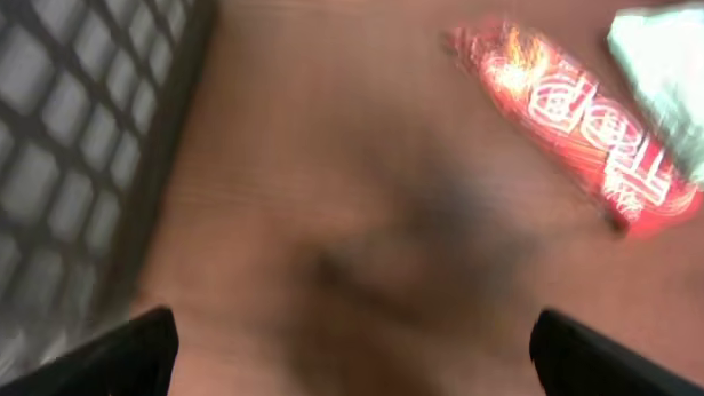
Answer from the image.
[request] what is distance of the spot at pixel (356,112) to the camera
Answer in millimeters. No need to be exact.
[reply] 261 millimetres
[request] Please tell me the depth of the spot at pixel (631,315) as seen from the camera. Answer in millimeters. No need to be exact.
[reply] 188 millimetres
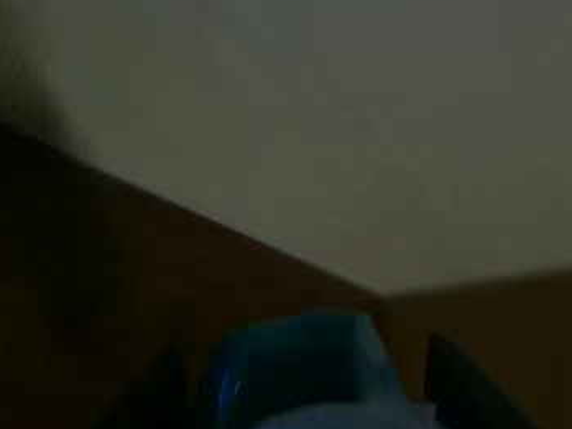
[request] what is distance of the spot at pixel (133,249) to the camera
Answer in millimeters. No need to be exact.
[reply] 332 millimetres
[request] Please tell me the depth of the spot at pixel (48,355) as seen from the camera. Answer in millimeters. No need to be exact.
[reply] 264 millimetres
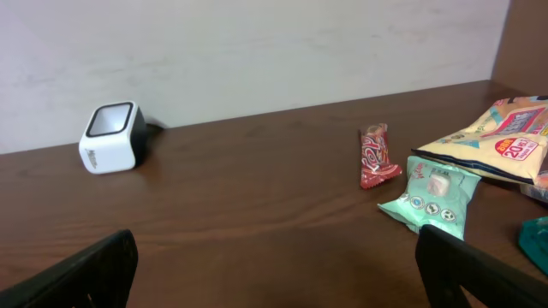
[request] what is distance of the spot at pixel (338,165) to the camera
Answer in millimeters. No need to be exact.
[reply] 415 millimetres
[request] Please tell me the depth of the spot at pixel (265,27) as seen from the camera. Answer in millimeters. No need to be exact.
[reply] 527 millimetres
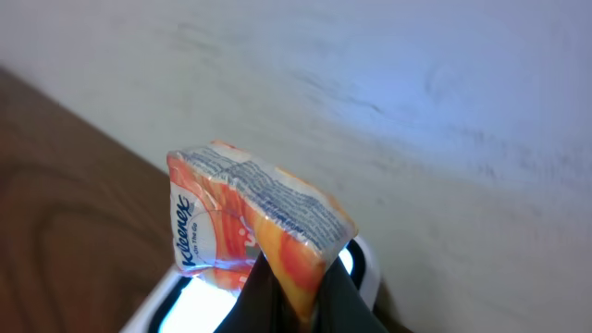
[request] what is distance of the spot at pixel (349,104) to the camera
Answer in millimeters. No need to be exact.
[reply] 180 millimetres
[request] Please tell me the depth of the spot at pixel (135,260) as seen from the camera. Answer in millimeters. No need to be exact.
[reply] 224 millimetres
